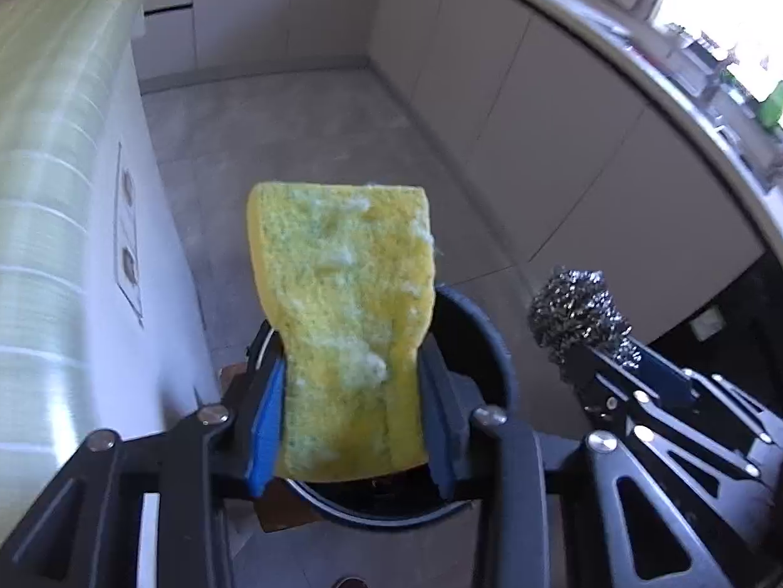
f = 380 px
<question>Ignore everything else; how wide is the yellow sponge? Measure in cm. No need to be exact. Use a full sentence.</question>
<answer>The width of the yellow sponge is 5 cm.</answer>
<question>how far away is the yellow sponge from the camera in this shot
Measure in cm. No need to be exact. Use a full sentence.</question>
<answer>The estimated depth of the yellow sponge from the camera is 12 cm.</answer>
